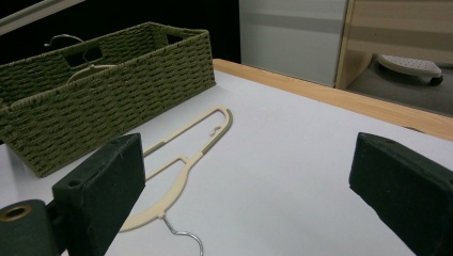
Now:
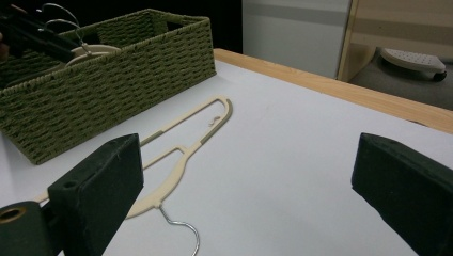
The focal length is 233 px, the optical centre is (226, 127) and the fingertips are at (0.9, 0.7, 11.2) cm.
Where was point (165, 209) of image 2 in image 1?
[168, 219]
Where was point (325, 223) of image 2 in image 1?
[326, 228]
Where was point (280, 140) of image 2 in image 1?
[280, 148]
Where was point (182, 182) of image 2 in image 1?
[185, 192]
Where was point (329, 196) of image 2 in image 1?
[329, 202]
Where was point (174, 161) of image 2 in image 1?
[177, 171]
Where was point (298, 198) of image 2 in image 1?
[299, 205]
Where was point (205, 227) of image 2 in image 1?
[209, 236]
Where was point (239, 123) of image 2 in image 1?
[240, 132]
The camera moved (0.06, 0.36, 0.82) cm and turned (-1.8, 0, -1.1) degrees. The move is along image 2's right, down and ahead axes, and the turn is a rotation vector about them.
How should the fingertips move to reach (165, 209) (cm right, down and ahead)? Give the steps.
In image 1: (168, 219)
Lens distortion: small
With the camera's turn undone = (168, 219) rotated by (1.8, 0, 1.1) degrees = (167, 210)
Parallax in x = 167 − 165 = 2 px, too small to triangulate
Estimated depth ≈ 27.1 cm
Right of the camera = (x − centre x) × depth ÷ focal length = (165 − 226) × 27.1 ÷ 233 = -7.1 cm
Down from the camera = (y − centre y) × depth ÷ focal length = (209 − 127) × 27.1 ÷ 233 = 9.5 cm
From the fingertips = (right, down, depth) − fingertips = (-7.1, 9.5, 27.1) − (0.9, 0.7, 11.2) = (-8.0, 8.8, 15.9) cm
Would closing now pinch that exact spot? no
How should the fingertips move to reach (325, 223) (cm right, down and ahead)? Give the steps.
In image 1: (326, 228)
Lens distortion: small
With the camera's turn undone = (326, 228) rotated by (1.8, 0, 1.1) degrees = (323, 221)
Parallax in x = 323 − 325 = -2 px, too small to triangulate
Estimated depth ≈ 23.7 cm
Right of the camera = (x − centre x) × depth ÷ focal length = (325 − 226) × 23.7 ÷ 233 = 10.1 cm
Down from the camera = (y − centre y) × depth ÷ focal length = (223 − 127) × 23.7 ÷ 233 = 9.8 cm
From the fingertips = (right, down, depth) − fingertips = (10.1, 9.8, 23.7) − (0.9, 0.7, 11.2) = (9.2, 9.1, 12.5) cm
Would closing now pinch that exact spot? no
